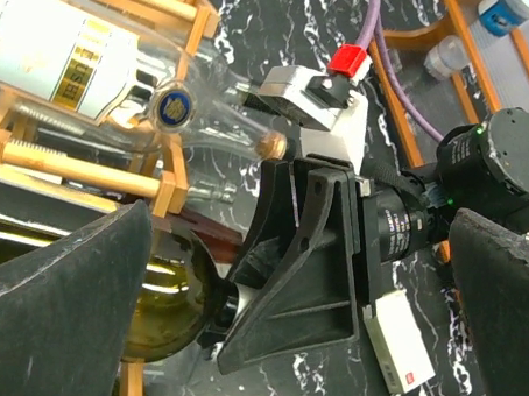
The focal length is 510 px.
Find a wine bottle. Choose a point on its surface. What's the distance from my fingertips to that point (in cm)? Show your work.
Where the fingertips would meet: at (296, 207), depth: about 14.9 cm
Wine bottle: at (34, 42), depth: about 29.4 cm
Ahead = object depth - fingertip depth = 29.4 - 14.9 = 14.5 cm
Right of the fingertips: about -15.6 cm
Down from the fingertips: about -7.9 cm
Straight-line distance = sqrt(ahead^2 + right^2 + down^2) = sqrt(14.5^2 + (-15.6)^2 + (-7.9)^2) = 22.7 cm
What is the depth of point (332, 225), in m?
0.28
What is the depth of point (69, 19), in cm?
30.7
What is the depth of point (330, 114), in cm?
29.9
